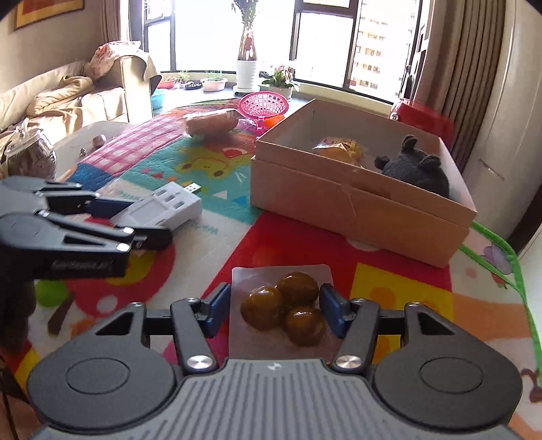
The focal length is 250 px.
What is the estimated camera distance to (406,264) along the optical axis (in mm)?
203

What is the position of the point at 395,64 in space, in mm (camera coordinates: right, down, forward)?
(1292, -1768, 2075)

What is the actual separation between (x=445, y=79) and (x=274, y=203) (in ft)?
3.402

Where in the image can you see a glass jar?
[29,157]

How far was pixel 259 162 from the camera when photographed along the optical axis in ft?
0.687

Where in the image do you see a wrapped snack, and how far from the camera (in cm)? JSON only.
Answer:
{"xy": [341, 149], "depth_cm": 25.9}

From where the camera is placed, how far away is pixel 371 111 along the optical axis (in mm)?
2433

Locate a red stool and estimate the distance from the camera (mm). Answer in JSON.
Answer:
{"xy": [423, 117], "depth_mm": 669}

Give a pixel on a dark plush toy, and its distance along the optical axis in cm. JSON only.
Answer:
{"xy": [418, 166], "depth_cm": 20.6}

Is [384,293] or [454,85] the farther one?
[454,85]

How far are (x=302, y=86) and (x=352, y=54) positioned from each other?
2.336ft

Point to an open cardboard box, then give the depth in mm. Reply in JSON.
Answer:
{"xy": [355, 209], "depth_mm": 200}

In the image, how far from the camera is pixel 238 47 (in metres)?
2.319

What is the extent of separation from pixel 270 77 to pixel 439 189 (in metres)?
2.799

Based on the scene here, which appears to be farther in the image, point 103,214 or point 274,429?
point 103,214

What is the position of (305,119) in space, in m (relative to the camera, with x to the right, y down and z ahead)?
(0.039, -0.144, 0.310)

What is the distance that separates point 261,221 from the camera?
23.0 centimetres

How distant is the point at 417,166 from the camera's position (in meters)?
0.208

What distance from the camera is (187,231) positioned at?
21.2cm

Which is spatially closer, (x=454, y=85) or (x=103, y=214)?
(x=103, y=214)

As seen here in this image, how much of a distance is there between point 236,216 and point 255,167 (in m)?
0.049

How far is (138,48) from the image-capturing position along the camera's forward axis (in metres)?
1.219
